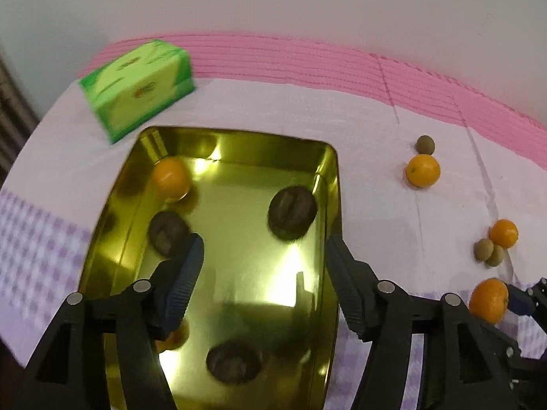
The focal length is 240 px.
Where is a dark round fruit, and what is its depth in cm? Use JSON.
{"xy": [293, 205], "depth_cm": 18.5}
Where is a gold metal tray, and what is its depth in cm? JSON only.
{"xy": [262, 289], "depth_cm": 17.6}
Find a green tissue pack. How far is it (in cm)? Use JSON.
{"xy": [139, 84], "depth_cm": 23.6}
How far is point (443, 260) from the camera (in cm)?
18.2
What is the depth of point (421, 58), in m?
0.353
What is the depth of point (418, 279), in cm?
17.4
